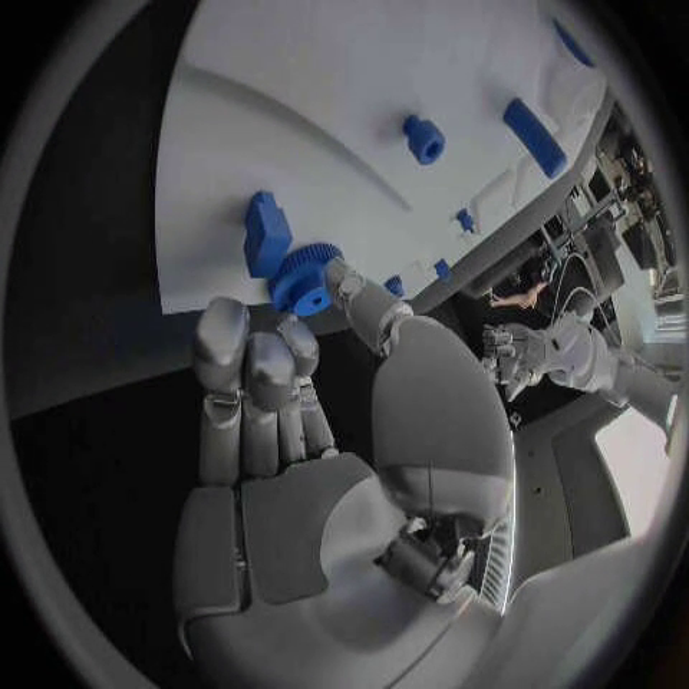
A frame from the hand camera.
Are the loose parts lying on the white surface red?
No, the parts on the white surface are blue.
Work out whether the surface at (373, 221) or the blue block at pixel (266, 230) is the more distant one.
surface at (373, 221)
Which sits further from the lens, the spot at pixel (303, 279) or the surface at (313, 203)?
spot at pixel (303, 279)
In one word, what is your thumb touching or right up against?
Gear
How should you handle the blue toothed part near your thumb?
Pinch it gently between your thumb and fingers so that its teeth aren't damaged.
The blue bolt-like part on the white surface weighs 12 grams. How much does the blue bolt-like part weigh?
12 grams
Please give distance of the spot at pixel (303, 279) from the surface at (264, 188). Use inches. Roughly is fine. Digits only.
2
